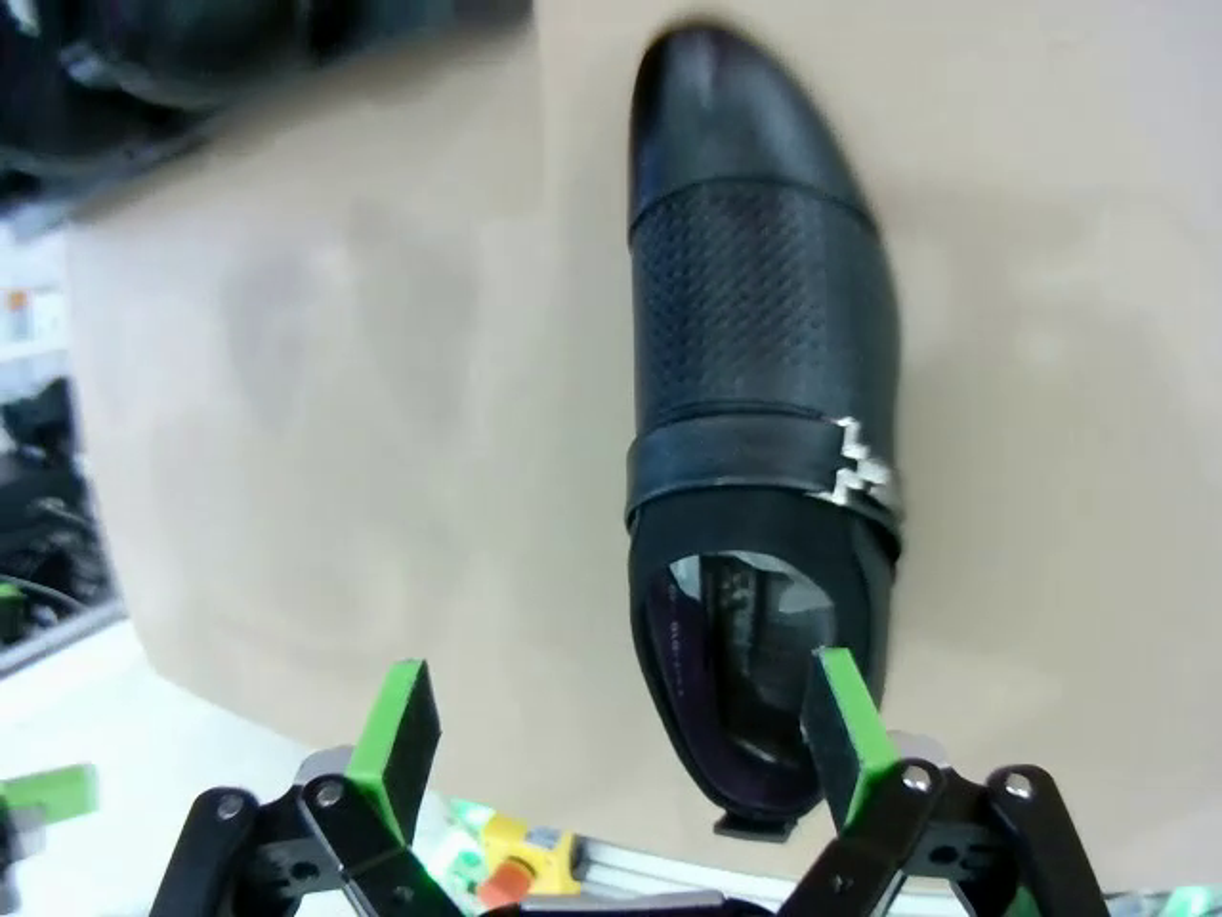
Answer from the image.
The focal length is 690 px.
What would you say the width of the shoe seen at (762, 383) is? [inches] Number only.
3.2

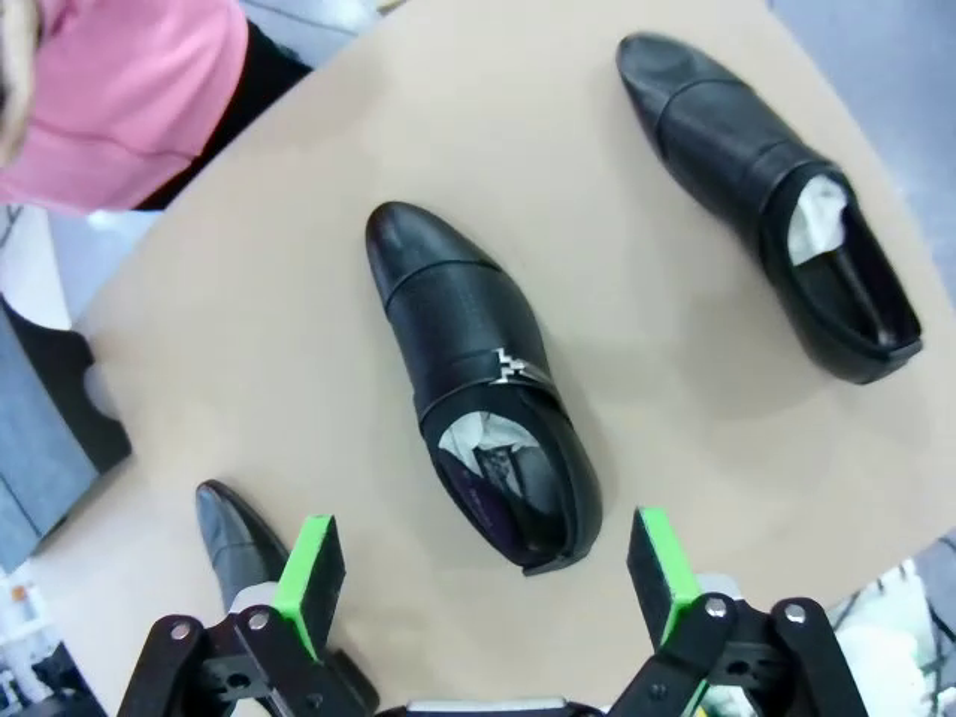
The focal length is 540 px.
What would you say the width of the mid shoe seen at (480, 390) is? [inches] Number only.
3.4

